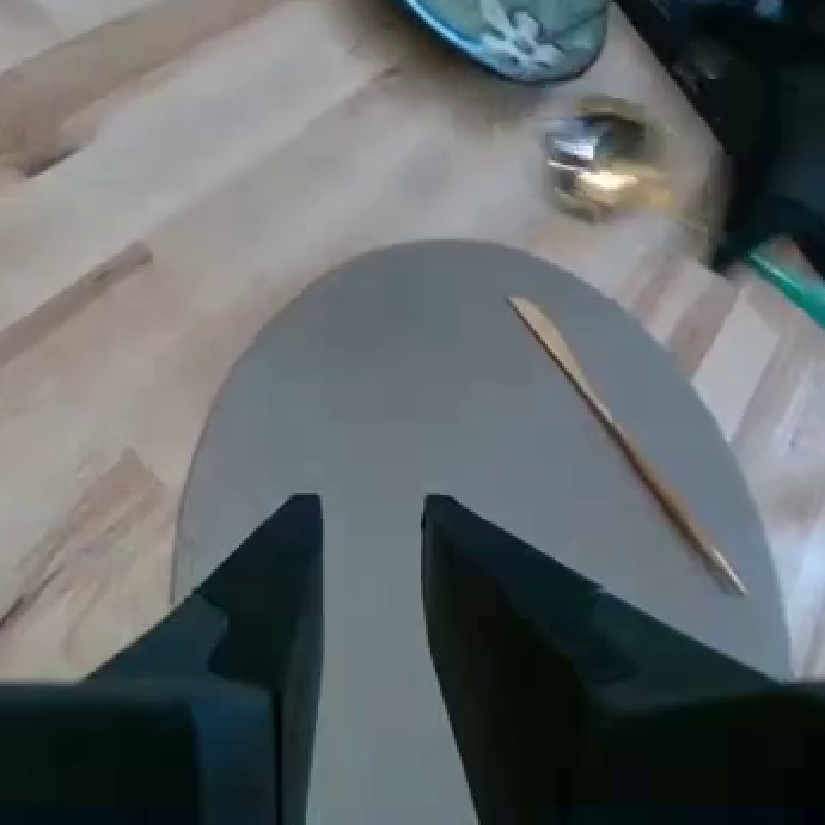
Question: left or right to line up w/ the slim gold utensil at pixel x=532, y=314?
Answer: right

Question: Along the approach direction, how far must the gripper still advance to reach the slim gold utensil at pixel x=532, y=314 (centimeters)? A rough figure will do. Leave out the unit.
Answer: 34

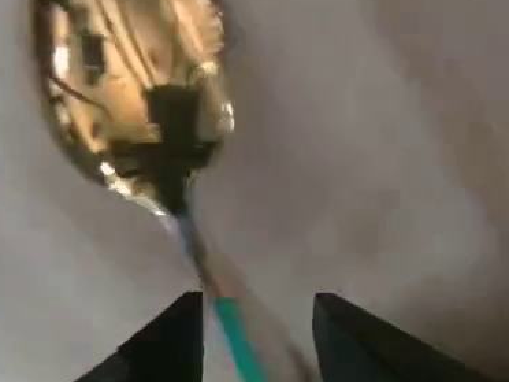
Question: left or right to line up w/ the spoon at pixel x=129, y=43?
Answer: left

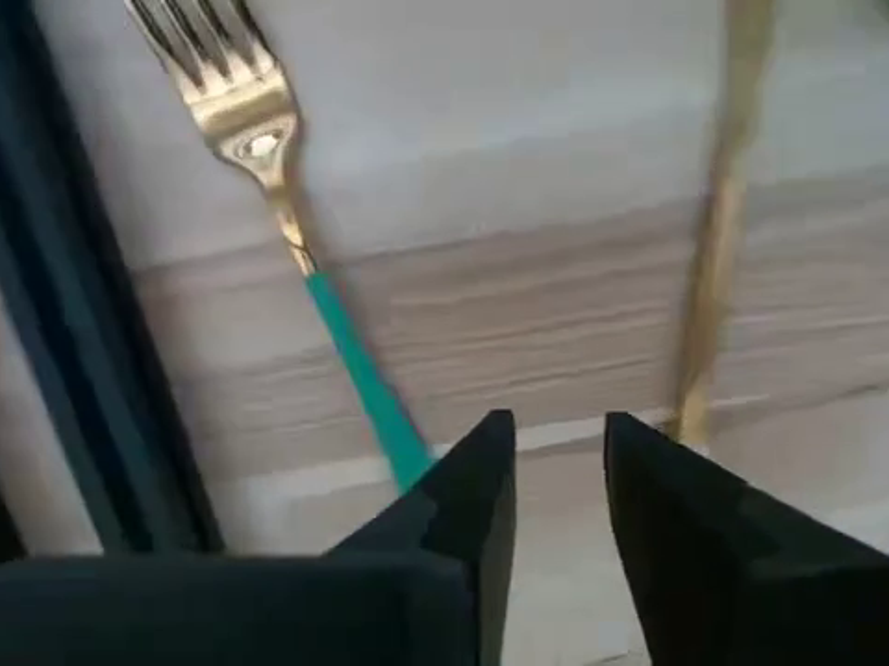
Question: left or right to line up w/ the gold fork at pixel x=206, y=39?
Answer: left

